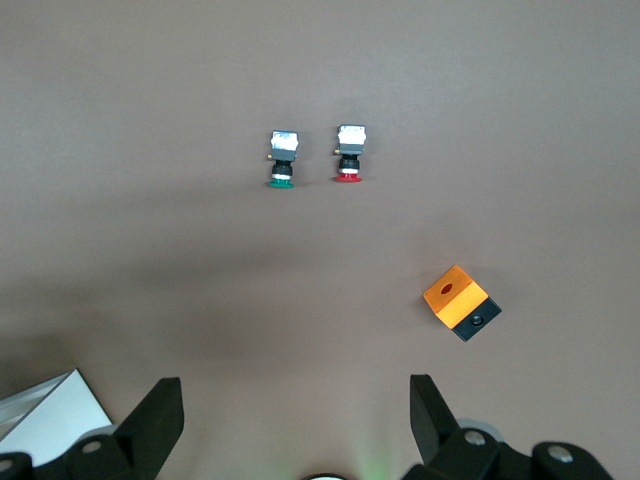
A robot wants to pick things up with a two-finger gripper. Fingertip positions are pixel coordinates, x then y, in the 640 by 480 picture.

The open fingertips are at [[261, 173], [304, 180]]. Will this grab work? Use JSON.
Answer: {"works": true}

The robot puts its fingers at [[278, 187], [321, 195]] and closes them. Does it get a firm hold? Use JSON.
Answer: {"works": false, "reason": "finger_hits_object"}

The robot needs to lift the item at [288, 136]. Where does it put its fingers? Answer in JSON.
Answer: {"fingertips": [[261, 156], [302, 162]]}

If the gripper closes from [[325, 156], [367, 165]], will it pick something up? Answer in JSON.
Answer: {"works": true}

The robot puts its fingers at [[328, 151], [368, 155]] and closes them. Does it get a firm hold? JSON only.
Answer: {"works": true}

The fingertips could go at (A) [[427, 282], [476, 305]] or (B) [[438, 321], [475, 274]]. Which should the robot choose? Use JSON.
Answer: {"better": "B", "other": "finger_hits_object"}

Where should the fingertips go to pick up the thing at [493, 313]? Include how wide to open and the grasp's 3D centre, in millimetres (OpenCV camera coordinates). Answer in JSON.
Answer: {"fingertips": [[443, 326], [481, 280]], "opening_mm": 90, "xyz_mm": [208, 93, 575]}

